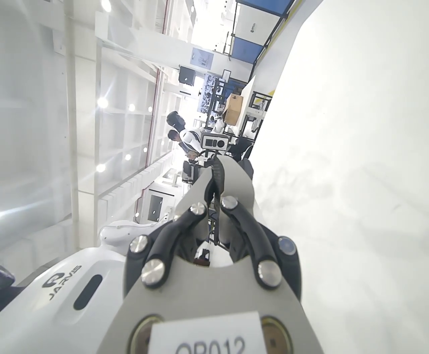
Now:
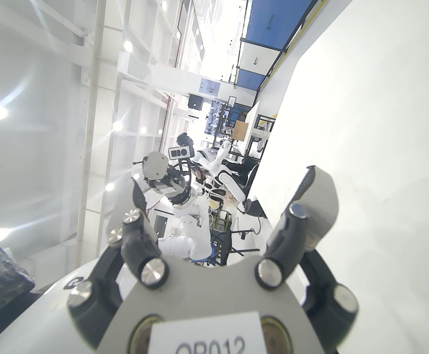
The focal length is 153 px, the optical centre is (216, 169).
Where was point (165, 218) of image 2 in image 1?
[160, 198]
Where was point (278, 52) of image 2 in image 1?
[278, 18]
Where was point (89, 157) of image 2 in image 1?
[75, 136]
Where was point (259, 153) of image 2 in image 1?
[253, 133]
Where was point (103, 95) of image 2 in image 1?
[82, 65]
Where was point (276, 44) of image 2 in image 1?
[276, 8]
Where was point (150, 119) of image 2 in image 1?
[138, 94]
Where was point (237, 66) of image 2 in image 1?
[232, 34]
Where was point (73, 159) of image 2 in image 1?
[58, 139]
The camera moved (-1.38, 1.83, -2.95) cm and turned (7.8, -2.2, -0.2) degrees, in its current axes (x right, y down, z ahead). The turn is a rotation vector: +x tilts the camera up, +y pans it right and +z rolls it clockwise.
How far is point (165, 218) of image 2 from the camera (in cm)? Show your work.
Same point in image 1: (160, 198)
Lens distortion: small
Without the rotation = (160, 198) rotated by (-7.8, 2.2, 0.2) degrees = (165, 220)
Parallax in y = 220 - 218 = 2 px, too small to triangulate
Depth by eye ≈ 484.1 cm
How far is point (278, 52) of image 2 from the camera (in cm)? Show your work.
Same point in image 1: (278, 18)
Lens distortion: small
Without the rotation = (278, 18) rotated by (-7.8, 2.2, 0.2) degrees = (278, 53)
Parallax in y = 53 - 52 = 1 px, too small to triangulate
Depth by eye ≈ 303.4 cm
